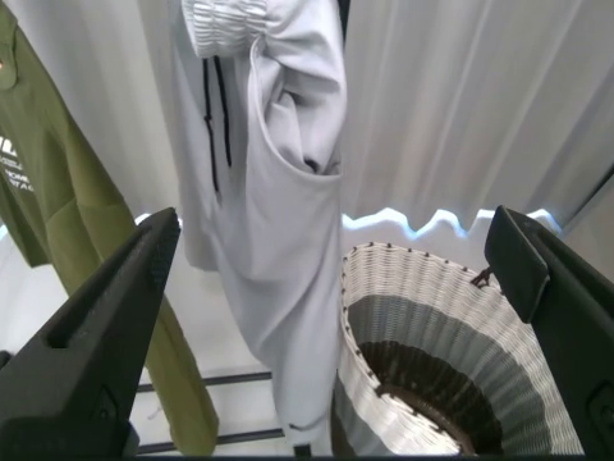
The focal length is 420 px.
Which sits closer to the camera, the surface at (154, 94) or the surface at (586, 249), in this frame?
A. the surface at (154, 94)
B. the surface at (586, 249)

A

Of the surface at (397, 329) and the surface at (601, 167), which sits deeper in the scene?
A. the surface at (397, 329)
B. the surface at (601, 167)

B

How far apart, point to point, are the surface at (154, 94) and the surface at (463, 26)?
A. 0.79 m
B. 0.08 m
C. 0.17 m
D. 0.36 m

A

I want to know how far the surface at (463, 26) is from the camera.
A. 3.60 m
B. 0.54 m
C. 1.01 m
D. 1.91 m

C

Range to the surface at (468, 190)?
A. 2.58 m
B. 1.46 m
C. 4.53 m

B

Report the depth value at the surface at (613, 121).
A. 1.29 m
B. 0.77 m

A

What distance is there between the surface at (397, 329) and the surface at (468, 190)?
A. 0.46 m
B. 0.71 m

B

